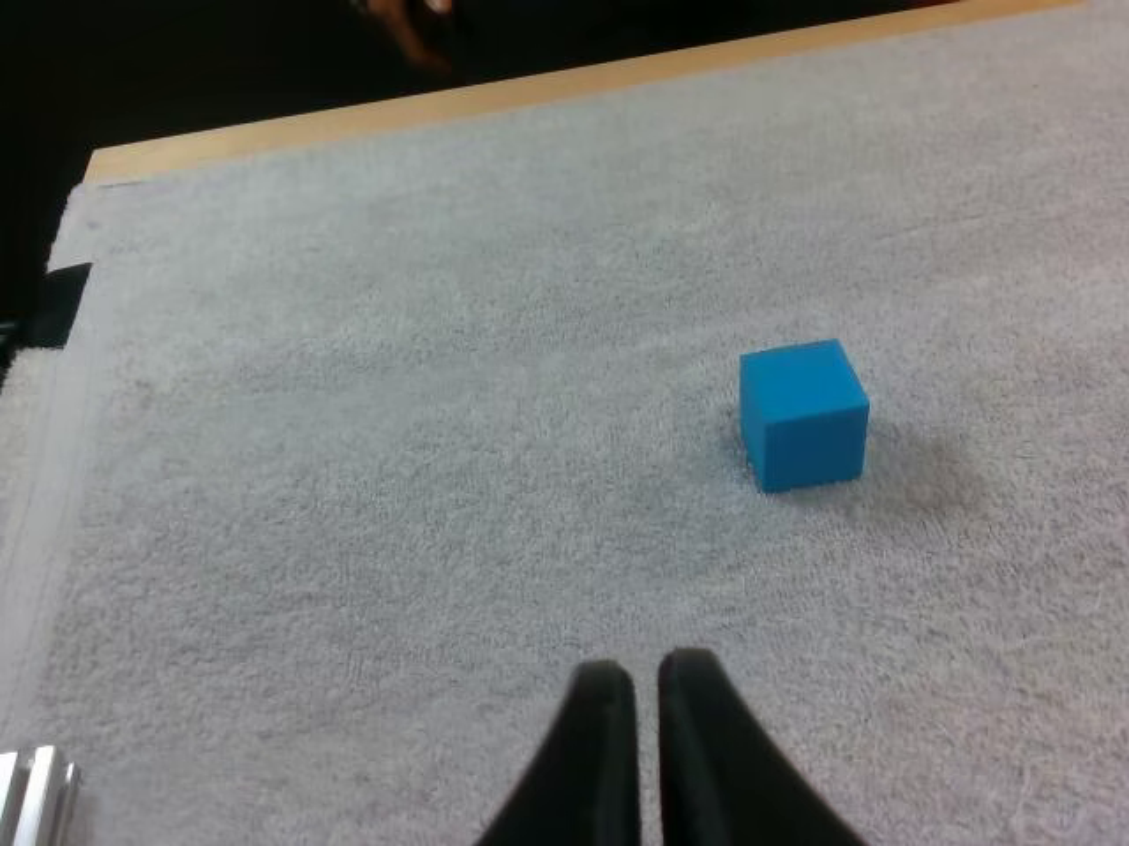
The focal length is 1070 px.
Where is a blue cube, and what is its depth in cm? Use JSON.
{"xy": [805, 406], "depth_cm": 37.9}
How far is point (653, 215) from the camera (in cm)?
55.0
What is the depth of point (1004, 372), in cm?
43.6
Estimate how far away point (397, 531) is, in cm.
40.7
